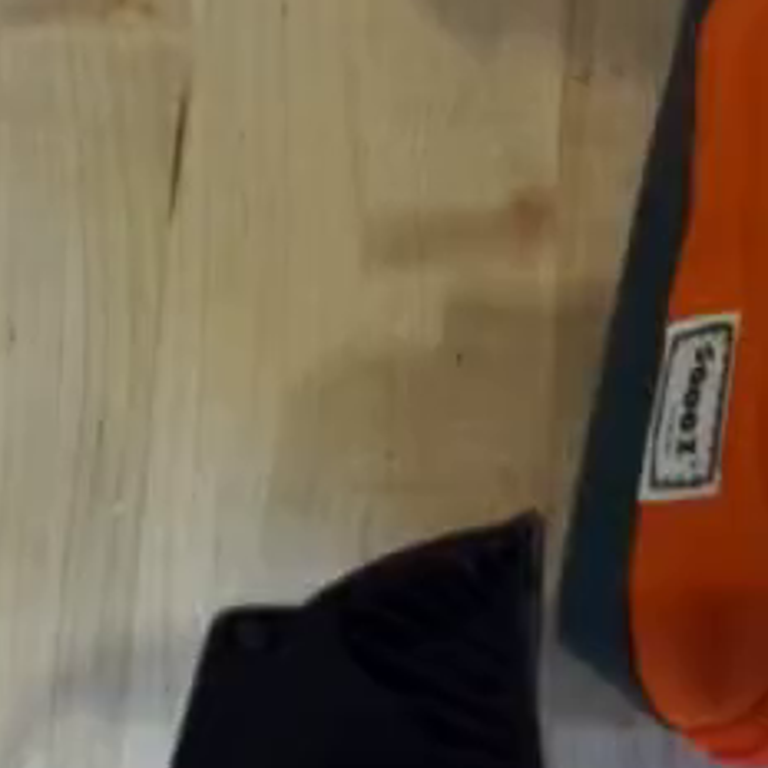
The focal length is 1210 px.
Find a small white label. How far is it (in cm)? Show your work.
Pixel: (683, 455)
Edges: (678, 498), (699, 321)
Size in the image = sqrt((699 - 678)^2 + (498 - 321)^2) = 178 px
Real size ≈ 3.6 cm
Distance = focal length * real size / size in the image = 1210 * 3.6 / 178 = 24.5 cm
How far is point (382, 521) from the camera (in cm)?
27.4
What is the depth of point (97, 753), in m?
0.262
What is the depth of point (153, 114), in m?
0.292
